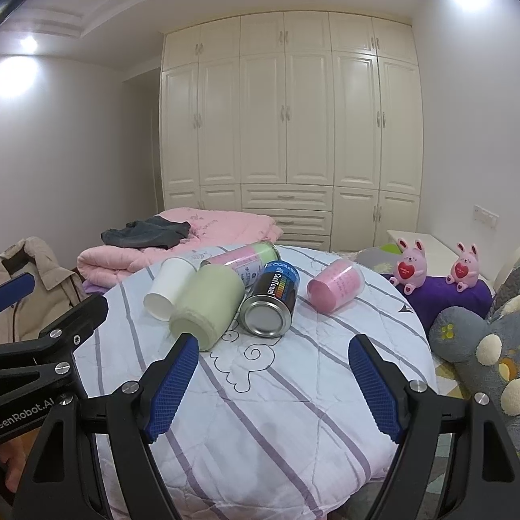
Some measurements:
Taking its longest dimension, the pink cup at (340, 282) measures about four inches.
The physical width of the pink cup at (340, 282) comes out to two inches.
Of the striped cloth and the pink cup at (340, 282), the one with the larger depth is the pink cup.
